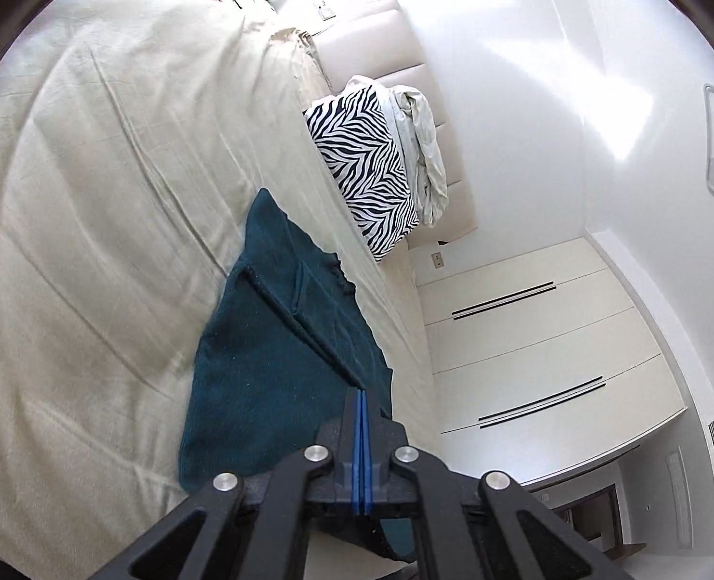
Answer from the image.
What's the range from the camera to the point at [396, 333] in millimetres? Just the number. 966
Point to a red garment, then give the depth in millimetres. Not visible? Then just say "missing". missing
Compare the depth of the point at [515, 234] and the dark teal knitted garment. Which is farther? Not visible? Then just say "missing". point at [515, 234]
